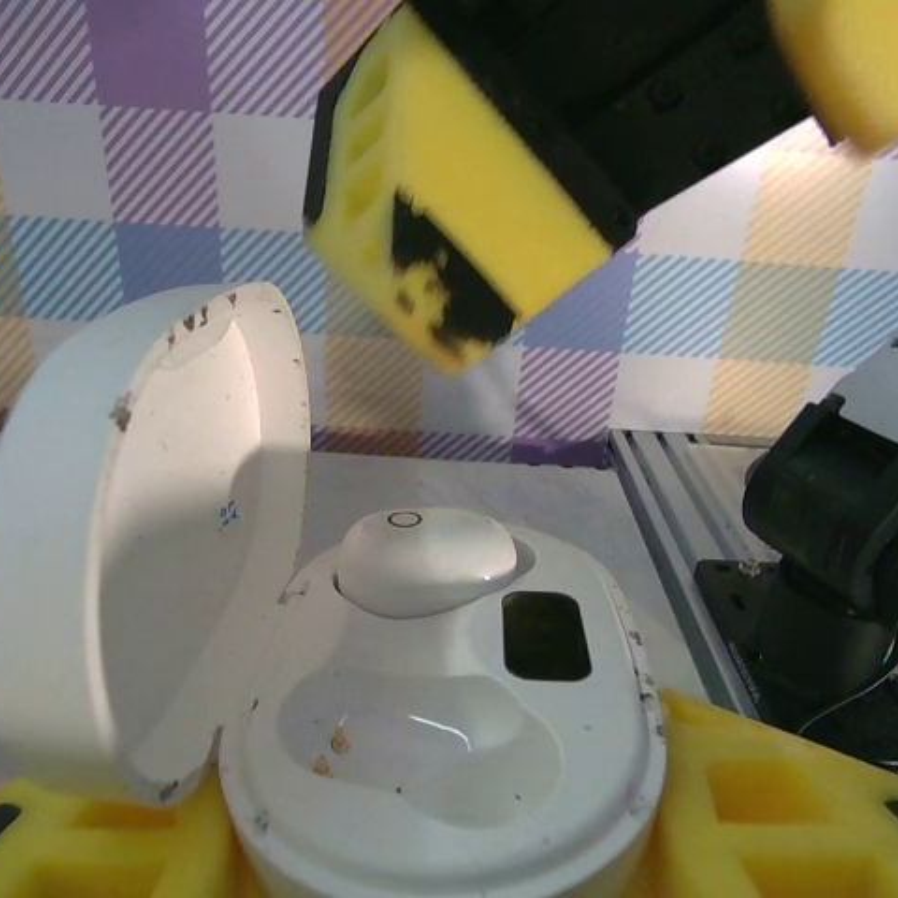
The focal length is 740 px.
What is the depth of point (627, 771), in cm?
5.7
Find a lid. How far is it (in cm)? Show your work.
Location: (137, 543)
Edges: (91, 781), (183, 288)
Size in the image = √((183 - 91)² + (781 - 288)²) = 502 px
Actual size ≈ 3.9 cm
Depth = focal length × actual size / size in the image = 740 × 3.9 / 502 = 5.7 cm
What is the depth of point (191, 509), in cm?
7.4
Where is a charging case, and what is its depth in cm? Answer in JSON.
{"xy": [453, 824], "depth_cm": 5.4}
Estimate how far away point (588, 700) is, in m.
0.065
